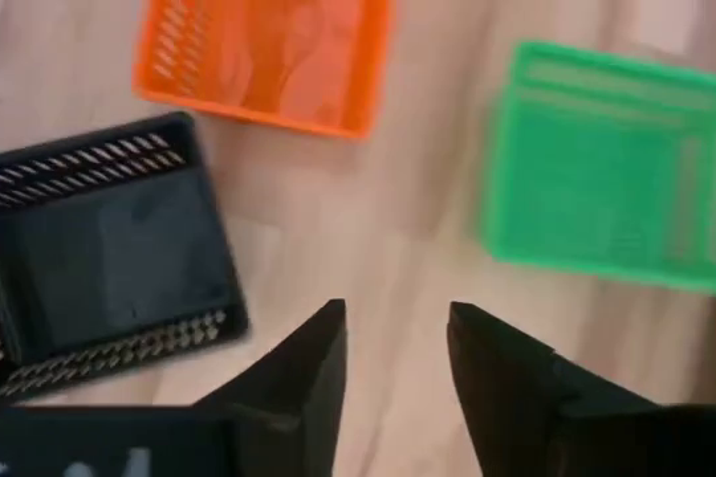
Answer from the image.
| forward gripper travel left to the black basket at [73, 252] (cm) | 12.7 |
| the green basket at [630, 166] offset from the gripper tips along pointing direction (cm) | 18.5 |
| hand-cam up/down offset from the gripper's centerline to the orange basket at [265, 60] (cm; positive means down) | -6.7 |
| the green basket at [630, 166] alignment move from the tool axis (cm; positive means right and down) | [+16.6, -0.3] |
